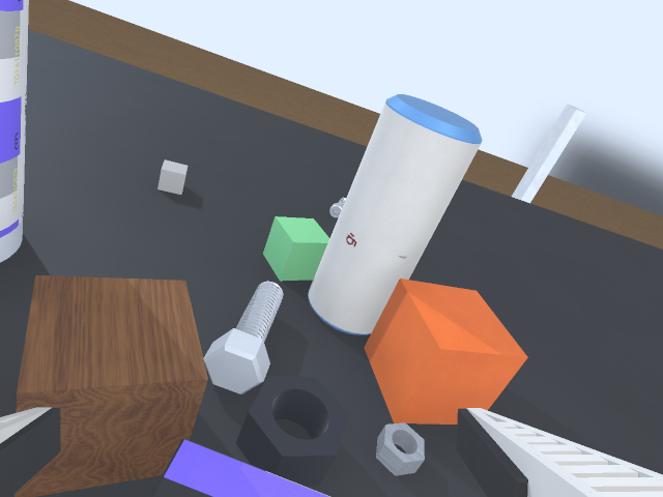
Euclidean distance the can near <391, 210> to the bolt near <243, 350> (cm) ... 10
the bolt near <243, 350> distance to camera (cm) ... 20
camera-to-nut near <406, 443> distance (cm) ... 21
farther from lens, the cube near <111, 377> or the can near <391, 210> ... can
